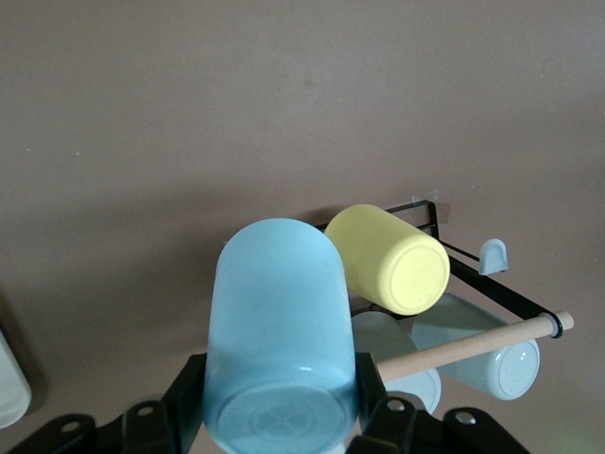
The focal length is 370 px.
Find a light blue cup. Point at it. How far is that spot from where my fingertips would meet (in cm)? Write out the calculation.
Where the fingertips would meet: pixel (282, 369), depth ≈ 16.4 cm
Light blue cup: pixel (280, 390), depth ≈ 12.0 cm
Forward = object depth − fingertip depth = 12.0 − 16.4 = -4.4 cm
Right of the fingertips ≈ 0.2 cm
Down from the fingertips ≈ -1.0 cm
Straight-line distance = √(forward² + right² + down²) = √((-4.4)² + 0.2² + (-1.0)²) = 4.5 cm
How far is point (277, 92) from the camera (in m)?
0.358
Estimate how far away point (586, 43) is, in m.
0.406
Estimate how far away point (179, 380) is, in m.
0.134
